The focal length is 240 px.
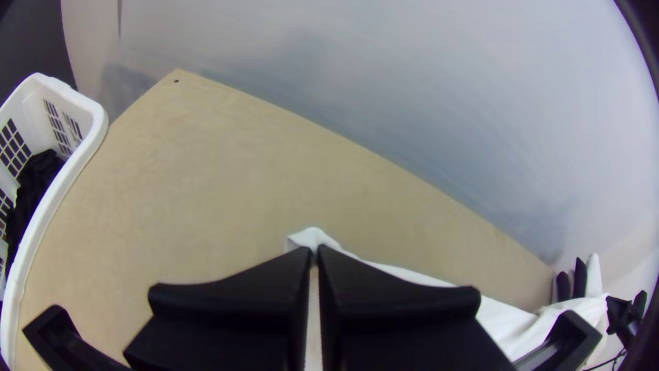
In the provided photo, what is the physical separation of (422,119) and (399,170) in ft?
0.458

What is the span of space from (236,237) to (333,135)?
17.6cm

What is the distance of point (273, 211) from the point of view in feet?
0.708

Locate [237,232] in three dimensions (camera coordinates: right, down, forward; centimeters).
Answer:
(-6.5, 3.7, 19.4)

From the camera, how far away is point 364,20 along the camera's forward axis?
0.273 m

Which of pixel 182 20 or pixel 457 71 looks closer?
pixel 457 71

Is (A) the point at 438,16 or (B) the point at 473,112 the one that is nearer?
(A) the point at 438,16

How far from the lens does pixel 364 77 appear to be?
348 millimetres

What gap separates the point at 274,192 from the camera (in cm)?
22.6

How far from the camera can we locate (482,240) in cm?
29.8

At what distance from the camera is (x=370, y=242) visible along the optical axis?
23.2cm

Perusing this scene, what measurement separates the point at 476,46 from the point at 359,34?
0.181 m

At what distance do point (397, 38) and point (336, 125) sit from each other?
202 millimetres

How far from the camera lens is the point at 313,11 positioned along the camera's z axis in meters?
0.282

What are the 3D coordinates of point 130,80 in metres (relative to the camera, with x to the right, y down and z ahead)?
(-0.527, -0.316, 0.479)

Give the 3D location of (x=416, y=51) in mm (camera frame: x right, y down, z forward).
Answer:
(154, -206, 284)

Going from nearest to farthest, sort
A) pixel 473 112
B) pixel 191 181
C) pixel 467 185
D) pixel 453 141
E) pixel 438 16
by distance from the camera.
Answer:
pixel 191 181, pixel 438 16, pixel 473 112, pixel 453 141, pixel 467 185

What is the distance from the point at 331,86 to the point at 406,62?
134 mm

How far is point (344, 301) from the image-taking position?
42 mm

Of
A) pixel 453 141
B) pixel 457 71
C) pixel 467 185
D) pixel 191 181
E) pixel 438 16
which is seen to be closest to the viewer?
pixel 191 181

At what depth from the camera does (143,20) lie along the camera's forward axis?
33.0 cm

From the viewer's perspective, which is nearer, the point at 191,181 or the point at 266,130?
the point at 191,181

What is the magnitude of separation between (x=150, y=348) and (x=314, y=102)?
0.429 meters
